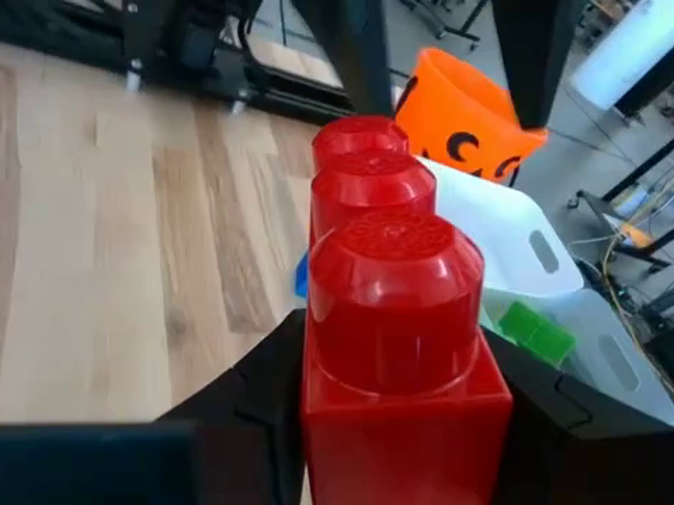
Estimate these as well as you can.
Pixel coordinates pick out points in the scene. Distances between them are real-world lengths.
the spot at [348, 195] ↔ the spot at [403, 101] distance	17.9 inches.
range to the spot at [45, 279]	11.3 inches.
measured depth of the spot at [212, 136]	18.0 inches.
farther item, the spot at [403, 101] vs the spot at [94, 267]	The spot at [403, 101].
